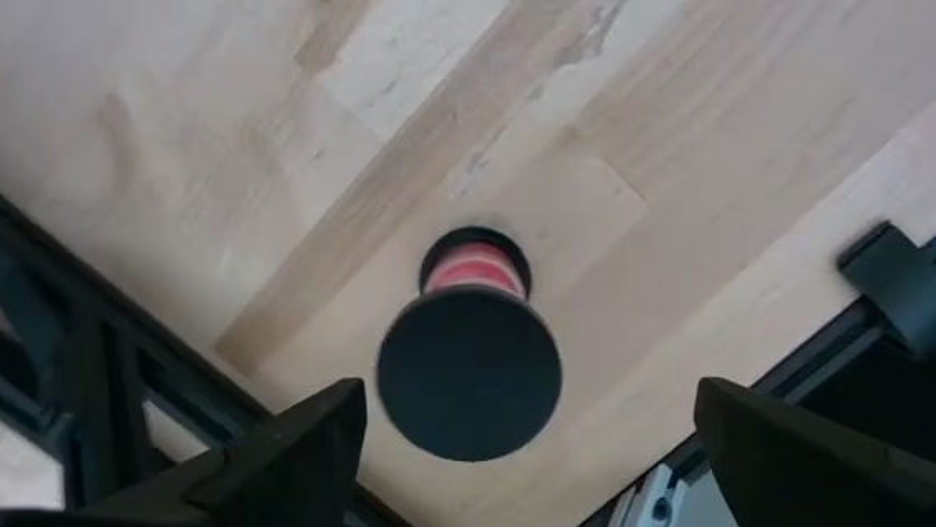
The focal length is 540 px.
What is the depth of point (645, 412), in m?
0.24
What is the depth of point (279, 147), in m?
0.21
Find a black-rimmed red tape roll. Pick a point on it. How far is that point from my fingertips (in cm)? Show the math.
Where the fingertips would meet: pixel (528, 395), depth ~ 11.0 cm
Black-rimmed red tape roll: pixel (468, 369), depth ~ 12.9 cm
Ahead = object depth - fingertip depth = 12.9 - 11.0 = 1.9 cm
Right of the fingertips ~ -1.2 cm
Down from the fingertips ~ -0.3 cm
Total distance = sqrt(ahead**2 + right**2 + down**2) = sqrt(1.9**2 + (-1.2)**2 + (-0.3)**2) = 2.3 cm
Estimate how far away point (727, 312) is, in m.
0.23
